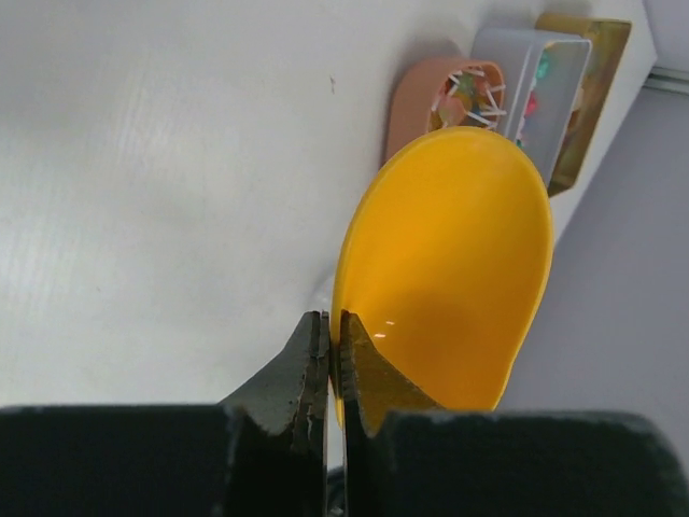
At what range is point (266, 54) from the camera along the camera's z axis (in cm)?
28.8

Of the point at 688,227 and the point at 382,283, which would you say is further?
the point at 688,227

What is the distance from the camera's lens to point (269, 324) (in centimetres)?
40.4

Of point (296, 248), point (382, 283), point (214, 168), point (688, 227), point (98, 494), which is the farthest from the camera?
point (688, 227)

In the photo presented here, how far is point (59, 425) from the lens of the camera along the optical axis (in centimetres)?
3.2

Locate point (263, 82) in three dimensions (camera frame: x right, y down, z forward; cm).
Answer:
(-5.1, -11.1, 29.5)

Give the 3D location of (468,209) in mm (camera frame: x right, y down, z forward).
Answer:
(42, -17, 160)

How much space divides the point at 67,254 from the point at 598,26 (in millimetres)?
557

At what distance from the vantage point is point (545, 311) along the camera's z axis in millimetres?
873

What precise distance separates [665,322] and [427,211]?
0.79 meters

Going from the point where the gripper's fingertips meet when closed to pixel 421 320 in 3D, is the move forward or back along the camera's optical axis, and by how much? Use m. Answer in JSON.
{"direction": "forward", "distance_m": 0.022}

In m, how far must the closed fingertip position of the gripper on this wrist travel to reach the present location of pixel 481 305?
0.06

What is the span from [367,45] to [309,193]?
0.381ft

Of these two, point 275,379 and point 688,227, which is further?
point 688,227

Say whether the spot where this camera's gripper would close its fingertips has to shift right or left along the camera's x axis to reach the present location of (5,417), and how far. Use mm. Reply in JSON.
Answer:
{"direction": "left", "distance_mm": 22}

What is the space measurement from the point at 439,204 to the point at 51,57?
19.2cm

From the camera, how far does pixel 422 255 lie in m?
0.16

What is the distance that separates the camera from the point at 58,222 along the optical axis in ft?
0.81

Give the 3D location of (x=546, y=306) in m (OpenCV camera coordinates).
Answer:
(0.377, 0.090, 0.871)

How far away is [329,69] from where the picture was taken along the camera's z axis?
32.7cm

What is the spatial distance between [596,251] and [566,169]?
0.30 metres

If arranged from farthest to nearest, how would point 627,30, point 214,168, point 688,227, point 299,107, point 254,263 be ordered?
1. point 688,227
2. point 627,30
3. point 254,263
4. point 299,107
5. point 214,168

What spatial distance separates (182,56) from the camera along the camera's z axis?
0.834 feet

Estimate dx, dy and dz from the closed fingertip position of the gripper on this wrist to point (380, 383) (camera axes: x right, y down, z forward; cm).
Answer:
(0.9, 0.3, -6.4)

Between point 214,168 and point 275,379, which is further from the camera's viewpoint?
point 214,168

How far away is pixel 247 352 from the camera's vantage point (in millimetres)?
400
